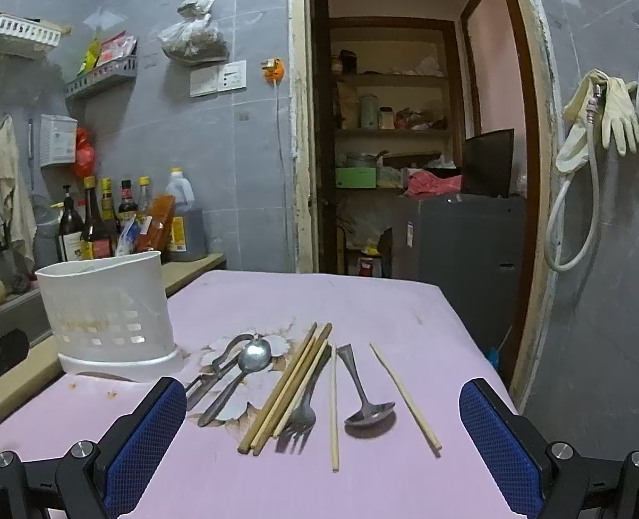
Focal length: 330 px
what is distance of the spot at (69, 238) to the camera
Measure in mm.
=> The depth is 726 mm.
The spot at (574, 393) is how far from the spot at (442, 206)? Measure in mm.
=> 804 mm
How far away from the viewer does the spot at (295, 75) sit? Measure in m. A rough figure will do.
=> Around 0.78 m.
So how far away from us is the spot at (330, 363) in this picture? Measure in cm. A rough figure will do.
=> About 34 cm.
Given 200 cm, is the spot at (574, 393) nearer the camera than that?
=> Yep.
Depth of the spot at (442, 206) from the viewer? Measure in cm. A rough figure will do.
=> Maybe 115 cm.
